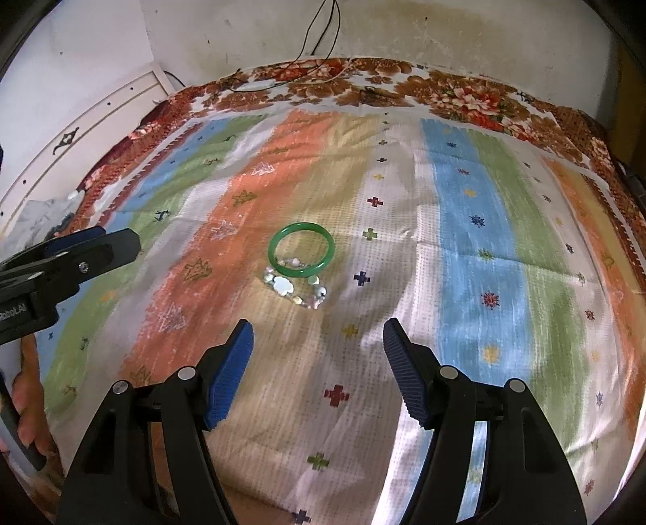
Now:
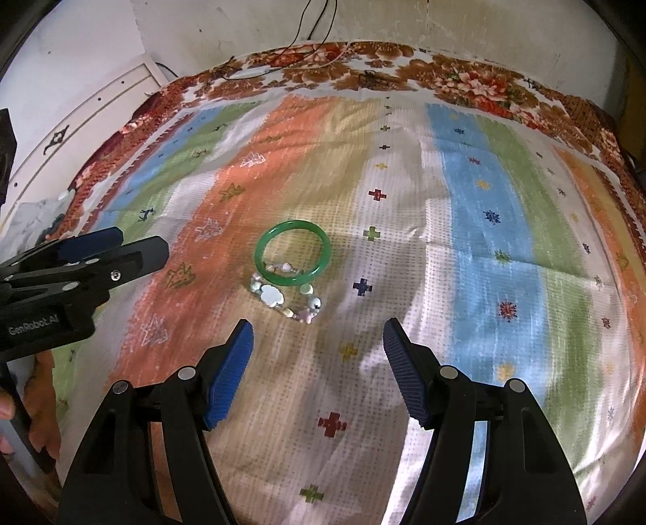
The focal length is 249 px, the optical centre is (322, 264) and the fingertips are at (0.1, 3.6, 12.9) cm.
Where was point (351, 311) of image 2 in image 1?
[352, 298]
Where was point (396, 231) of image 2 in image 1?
[391, 232]
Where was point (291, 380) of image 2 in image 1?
[300, 357]
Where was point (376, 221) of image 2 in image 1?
[374, 224]
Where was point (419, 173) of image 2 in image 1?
[412, 182]
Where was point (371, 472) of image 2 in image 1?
[372, 439]
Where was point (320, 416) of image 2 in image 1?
[326, 388]
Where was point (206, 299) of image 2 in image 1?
[223, 289]
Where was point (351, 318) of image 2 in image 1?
[352, 304]
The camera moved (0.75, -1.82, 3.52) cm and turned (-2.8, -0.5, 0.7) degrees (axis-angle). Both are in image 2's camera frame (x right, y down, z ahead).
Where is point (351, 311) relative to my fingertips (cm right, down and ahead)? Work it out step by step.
Same point in image 1: (352, 298)
Lens distortion: small
Without the rotation = (352, 298) rotated by (2.8, 0.5, -0.7) degrees = (354, 285)
Parallax in y = 285 − 311 = -26 px
Pixels from centre = 285 − 264 = 21 px
Depth = (focal length × move down − pixels from centre × move ahead) / parallax = (249 × (-1.82) − 21 × 3.52) / (-26) = (-453.18 − 73.92) / (-26) = -527.1 / (-26) = 20.3 cm
Right of the camera = (x − centre x) × depth / focal length = (351 − 322) × 20.3 / 249 = 2.4 cm
Down from the camera = (y − centre y) × depth / focal length = (311 − 264) × 20.3 / 249 = 3.8 cm
Offset = (right, down, depth) − fingertips = (2.4, 3.8, 20.3) − (0.1, 3.6, 12.9) = (2.3, 0.2, 7.4) cm
Is that point where the fingertips would close? no
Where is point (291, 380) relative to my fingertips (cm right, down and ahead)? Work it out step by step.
Same point in image 1: (300, 357)
Lens distortion: too large to triangulate
Depth by eye ≈ 17.5 cm
Right of the camera ≈ -2.3 cm
Down from the camera ≈ 8.8 cm
Offset = (right, down, depth) − fingertips = (-2.3, 8.8, 17.5) − (0.1, 3.6, 12.9) = (-2.4, 5.2, 4.6) cm
Is that point where the fingertips would close? no
